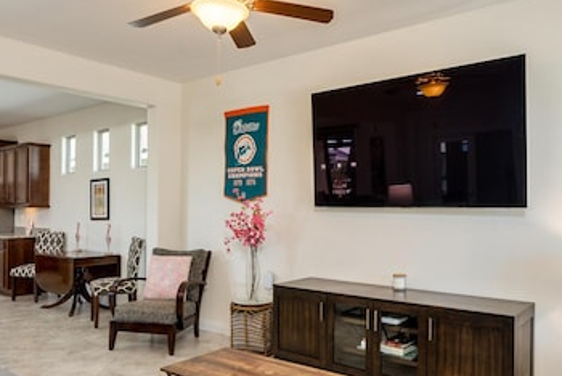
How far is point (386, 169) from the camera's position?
356 centimetres

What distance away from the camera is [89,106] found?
264 inches

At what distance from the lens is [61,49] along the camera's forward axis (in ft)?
14.1

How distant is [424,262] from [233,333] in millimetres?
1768

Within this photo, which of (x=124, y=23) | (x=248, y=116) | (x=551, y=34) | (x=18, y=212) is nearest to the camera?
(x=551, y=34)

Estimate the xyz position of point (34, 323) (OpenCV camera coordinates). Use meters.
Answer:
(-2.71, 1.51, 5.38)

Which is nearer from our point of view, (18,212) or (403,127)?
(403,127)

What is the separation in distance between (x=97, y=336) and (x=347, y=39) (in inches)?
145

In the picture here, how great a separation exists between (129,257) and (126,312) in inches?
69.4

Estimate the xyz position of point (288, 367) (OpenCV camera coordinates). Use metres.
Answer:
(0.04, 0.96, 2.51)

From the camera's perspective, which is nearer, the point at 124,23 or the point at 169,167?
the point at 124,23

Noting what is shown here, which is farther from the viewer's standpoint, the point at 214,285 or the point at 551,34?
the point at 214,285

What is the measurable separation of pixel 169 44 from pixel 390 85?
73.8 inches

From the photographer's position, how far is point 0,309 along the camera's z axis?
20.3 feet

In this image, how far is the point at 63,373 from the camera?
3.72 meters

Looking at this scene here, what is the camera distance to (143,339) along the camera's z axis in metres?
4.66

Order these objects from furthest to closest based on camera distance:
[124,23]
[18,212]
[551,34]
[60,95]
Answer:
[18,212] > [60,95] > [124,23] > [551,34]

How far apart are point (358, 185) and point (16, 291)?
5601 millimetres

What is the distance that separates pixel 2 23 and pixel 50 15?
1.54ft

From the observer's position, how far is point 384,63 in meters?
3.78

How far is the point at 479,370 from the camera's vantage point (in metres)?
2.72

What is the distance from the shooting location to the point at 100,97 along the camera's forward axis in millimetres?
4735

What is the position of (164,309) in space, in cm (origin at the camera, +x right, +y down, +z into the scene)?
(-102, 107, 423)
